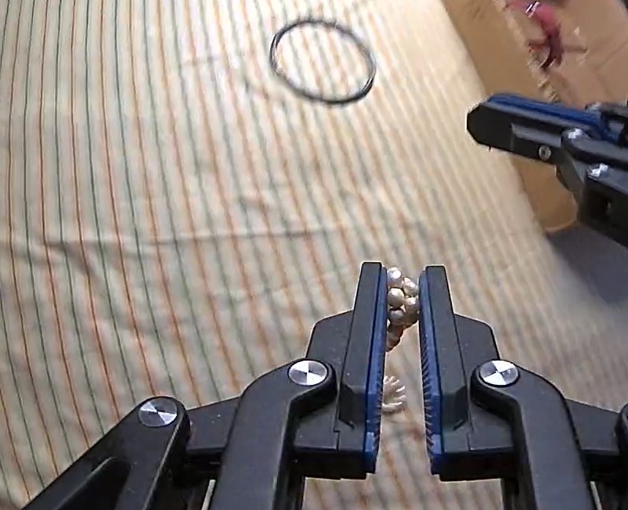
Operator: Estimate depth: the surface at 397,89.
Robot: I'd estimate 298 mm.
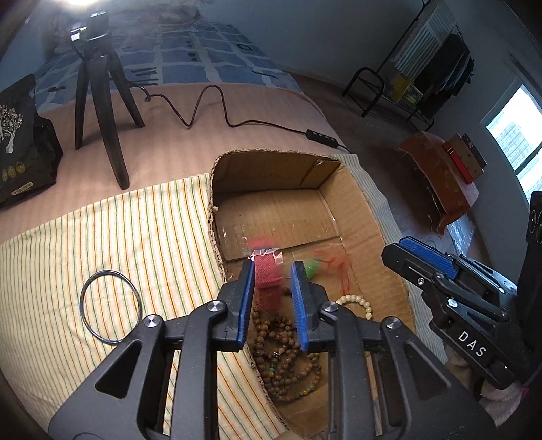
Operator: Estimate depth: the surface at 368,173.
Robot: I'd estimate 1037 mm.
